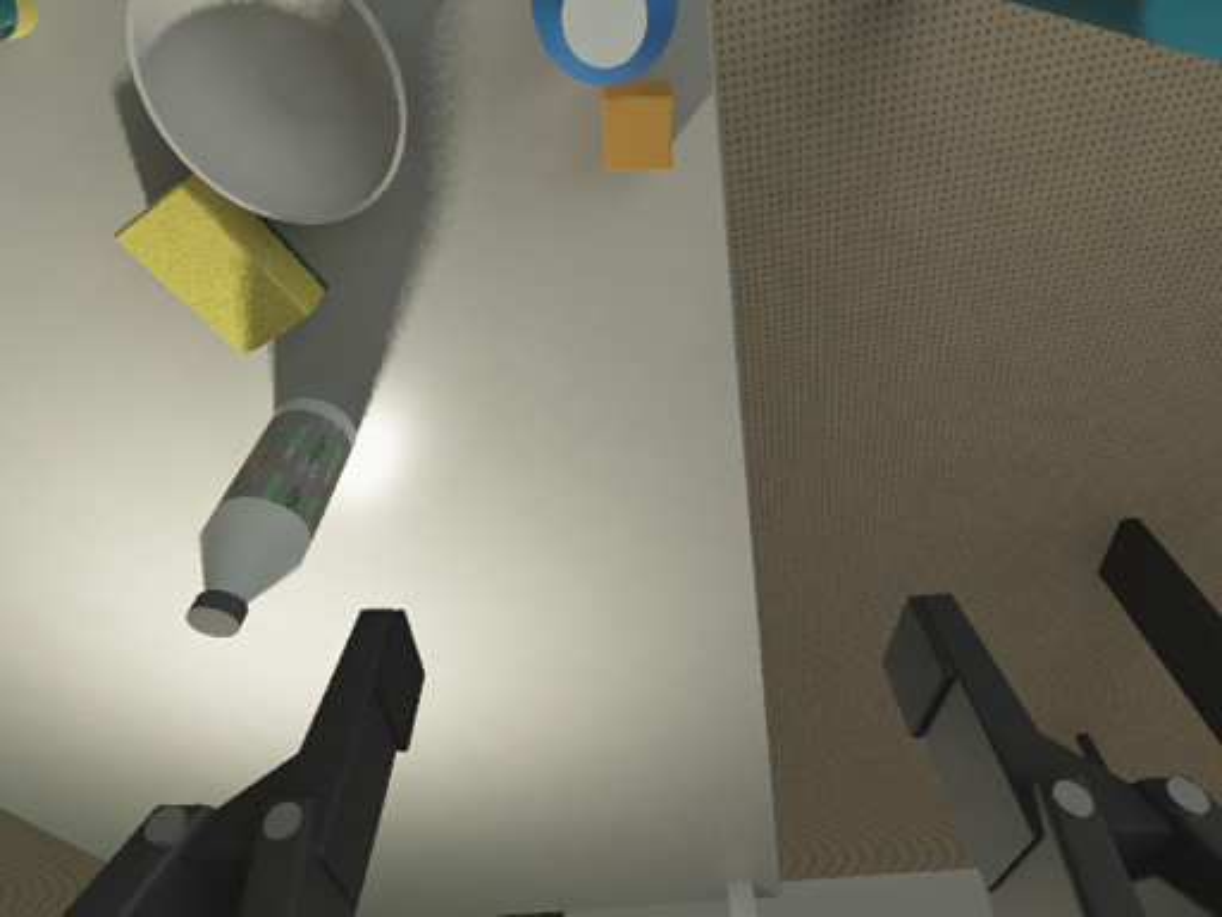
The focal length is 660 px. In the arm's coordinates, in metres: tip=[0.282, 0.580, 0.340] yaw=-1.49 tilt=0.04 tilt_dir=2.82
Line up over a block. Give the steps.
Block: pixel (638, 125)
Where the gripper would land: (623, 145)
Error right in the picture ~ 0.008 m
Error up in the picture ~ 0.009 m
Picture right, in the arm's axes = (cos(yaw), sin(yaw)) = (cos(-1.49), sin(-1.49)) = (0.081, -0.997)
Picture up, in the arm's axes = (-sin(yaw), cos(yaw)) = (0.997, 0.081)
Move = error right * picture right + error up * picture up = 0.008 * (0.081, -0.997) + 0.009 * (0.997, 0.081) = (0.010, -0.007) m
Goal = tip + move = (0.282, 0.580) + (0.010, -0.007) = (0.292, 0.573) m
Distance to move = sqrt(0.010**2 + (-0.007)**2) = 0.012 m
Lined up to begin with (within 0.02 m)? 0.012 < 0.02, so yes
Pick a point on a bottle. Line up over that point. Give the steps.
Bottle: pixel (270, 512)
Where the gripper would land: (623, 145)
Error right in the picture ~ -0.225 m
Error up in the picture ~ -0.193 m
Picture right, in the arm's axes = (cos(yaw), sin(yaw)) = (cos(-1.49), sin(-1.49)) = (0.081, -0.997)
Picture up, in the arm's axes = (-sin(yaw), cos(yaw)) = (0.997, 0.081)
Move = error right * picture right + error up * picture up = -0.225 * (0.081, -0.997) + (-0.193) * (0.997, 0.081) = (-0.211, 0.209) m
Goal = tip + move = (0.282, 0.580) + (-0.211, 0.209) = (0.071, 0.789) m
Distance to move = sqrt((-0.211)**2 + 0.209**2) = 0.297 m
Lined up to begin with (within 0.02 m)? 0.297 >= 0.02, so no
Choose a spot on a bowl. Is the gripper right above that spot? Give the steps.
Bowl: pixel (273, 99)
Where the gripper would land: (623, 145)
Error right in the picture ~ -0.194 m
Error up in the picture ~ 0.018 m
Picture right, in the arm's axes = (cos(yaw), sin(yaw)) = (cos(-1.49), sin(-1.49)) = (0.081, -0.997)
Picture up, in the arm's axes = (-sin(yaw), cos(yaw)) = (0.997, 0.081)
Move = error right * picture right + error up * picture up = -0.194 * (0.081, -0.997) + 0.018 * (0.997, 0.081) = (0.002, 0.195) m
Goal = tip + move = (0.282, 0.580) + (0.002, 0.195) = (0.284, 0.775) m
Distance to move = sqrt(0.002**2 + 0.195**2) = 0.195 m
Lined up (within 0.02 m)? 0.195 >= 0.02, so no
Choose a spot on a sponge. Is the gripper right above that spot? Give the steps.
Sponge: pixel (225, 263)
Where the gripper would land: (623, 145)
Error right in the picture ~ -0.236 m
Error up in the picture ~ -0.062 m
Picture right, in the arm's axes = (cos(yaw), sin(yaw)) = (cos(-1.49), sin(-1.49)) = (0.081, -0.997)
Picture up, in the arm's axes = (-sin(yaw), cos(yaw)) = (0.997, 0.081)
Move = error right * picture right + error up * picture up = -0.236 * (0.081, -0.997) + (-0.062) * (0.997, 0.081) = (-0.081, 0.230) m
Goal = tip + move = (0.282, 0.580) + (-0.081, 0.230) = (0.201, 0.810) m
Distance to move = sqrt((-0.081)**2 + 0.230**2) = 0.244 m
Lined up (within 0.02 m)? 0.244 >= 0.02, so no
